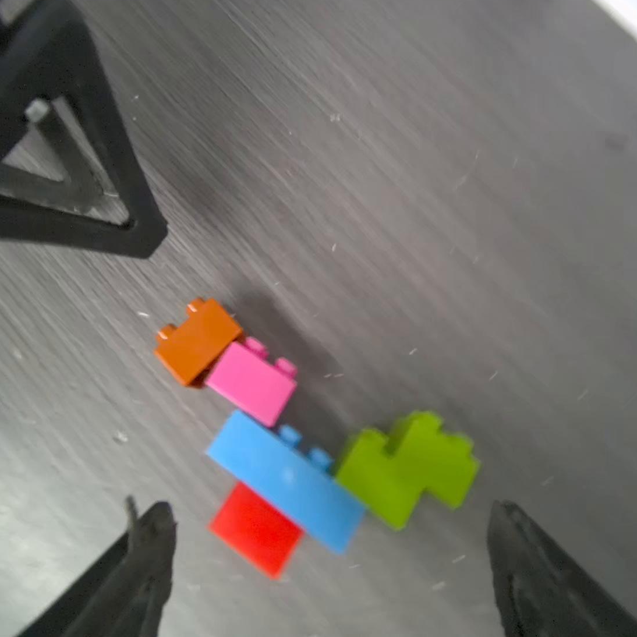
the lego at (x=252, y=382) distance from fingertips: 3.0 in
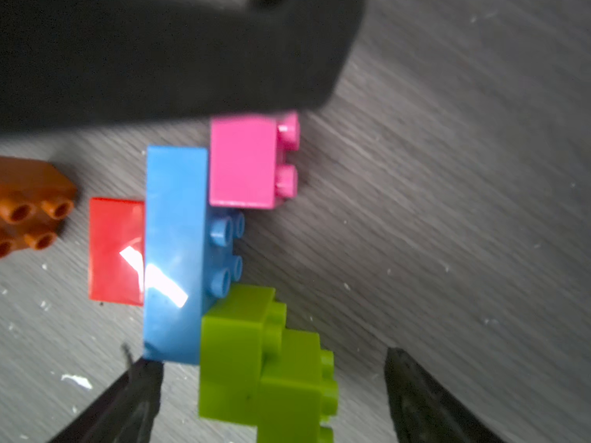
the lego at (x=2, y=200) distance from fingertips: 4.4 in
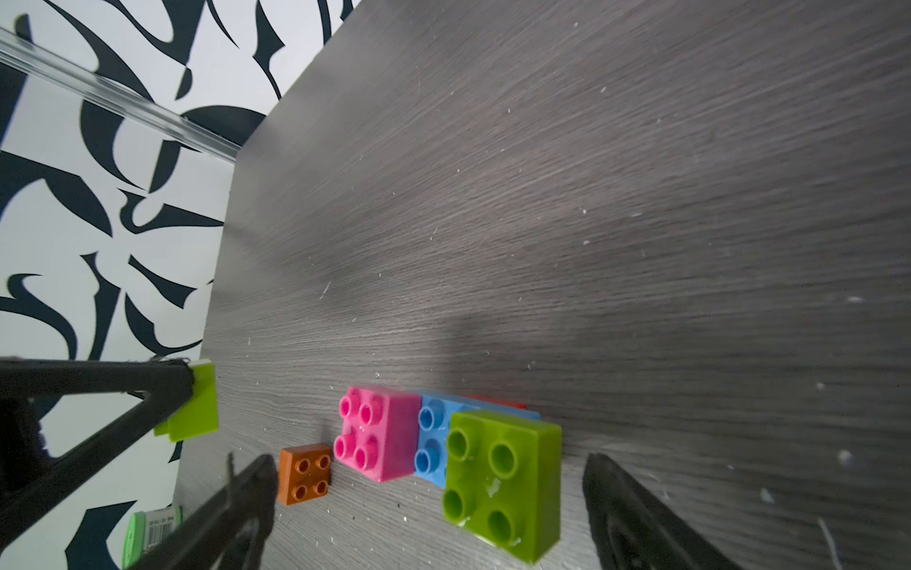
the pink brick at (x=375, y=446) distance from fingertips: 1.8 in
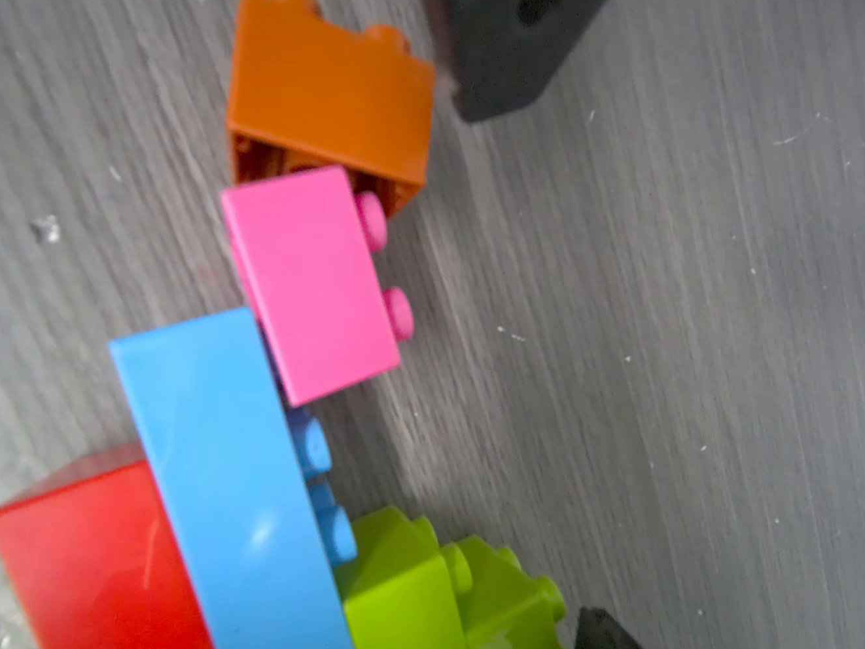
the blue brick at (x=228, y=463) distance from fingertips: 2.3 in
